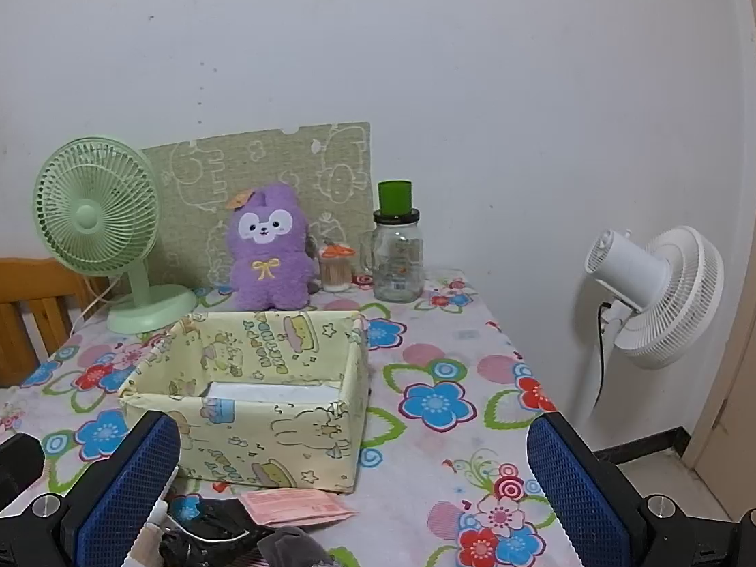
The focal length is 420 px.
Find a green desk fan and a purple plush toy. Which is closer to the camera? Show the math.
Green desk fan: pixel (96, 192), depth ~ 49.9 cm
Purple plush toy: pixel (266, 233), depth ~ 66.2 cm
Depths: 49.9 < 66.2
Answer: green desk fan
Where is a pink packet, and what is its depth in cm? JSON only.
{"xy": [281, 507], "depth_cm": 26.9}
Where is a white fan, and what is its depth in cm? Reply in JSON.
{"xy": [668, 285], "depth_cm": 60.1}
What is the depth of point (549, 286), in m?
0.827
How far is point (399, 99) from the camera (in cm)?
68.0
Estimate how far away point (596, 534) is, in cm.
6.7
